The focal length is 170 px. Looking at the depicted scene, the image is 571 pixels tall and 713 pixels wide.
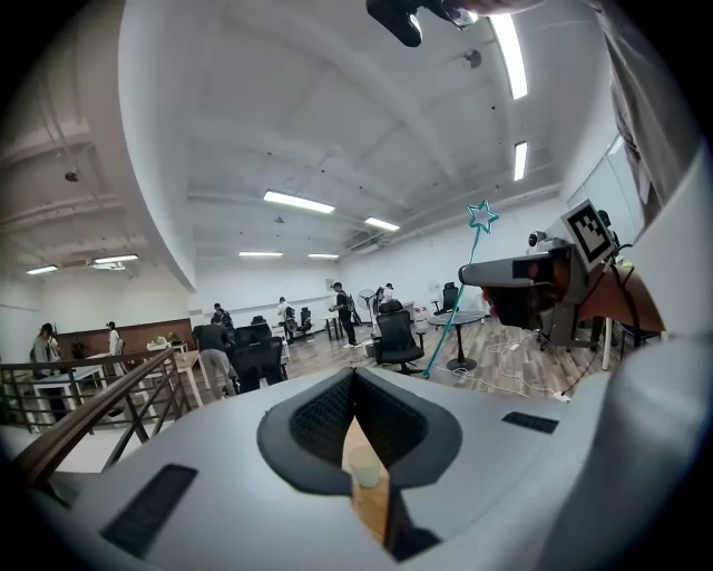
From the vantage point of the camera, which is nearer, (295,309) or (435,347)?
(435,347)

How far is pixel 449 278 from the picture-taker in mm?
4406

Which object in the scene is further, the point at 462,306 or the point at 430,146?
the point at 462,306

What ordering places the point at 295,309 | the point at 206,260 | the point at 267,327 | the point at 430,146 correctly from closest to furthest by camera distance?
the point at 267,327 → the point at 430,146 → the point at 206,260 → the point at 295,309

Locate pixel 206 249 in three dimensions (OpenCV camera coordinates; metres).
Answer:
(-4.264, -1.029, 3.866)

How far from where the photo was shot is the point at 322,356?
391.6 centimetres

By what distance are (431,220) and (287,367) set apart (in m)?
5.37

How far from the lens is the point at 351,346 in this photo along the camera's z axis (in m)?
4.31

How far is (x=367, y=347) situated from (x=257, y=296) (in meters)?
4.03

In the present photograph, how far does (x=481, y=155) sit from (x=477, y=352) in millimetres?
4081

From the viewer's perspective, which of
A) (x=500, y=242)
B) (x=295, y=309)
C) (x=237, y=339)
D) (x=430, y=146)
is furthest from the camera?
(x=295, y=309)

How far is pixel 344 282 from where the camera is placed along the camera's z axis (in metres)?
7.09

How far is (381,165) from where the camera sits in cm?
299.9

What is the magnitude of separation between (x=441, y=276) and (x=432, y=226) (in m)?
1.43

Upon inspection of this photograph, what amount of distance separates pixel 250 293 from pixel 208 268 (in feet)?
4.97

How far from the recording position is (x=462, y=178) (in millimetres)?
3512

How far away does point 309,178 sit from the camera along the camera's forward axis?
287.3cm

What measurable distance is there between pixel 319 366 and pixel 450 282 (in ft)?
12.51

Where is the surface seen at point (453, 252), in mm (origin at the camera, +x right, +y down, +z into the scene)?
(2800, -913, 4298)

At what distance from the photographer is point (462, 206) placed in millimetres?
3828

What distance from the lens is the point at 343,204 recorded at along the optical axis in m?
4.03

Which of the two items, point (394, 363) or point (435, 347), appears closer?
point (394, 363)

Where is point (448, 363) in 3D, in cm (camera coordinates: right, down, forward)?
(137.9, 115.2, 215.8)
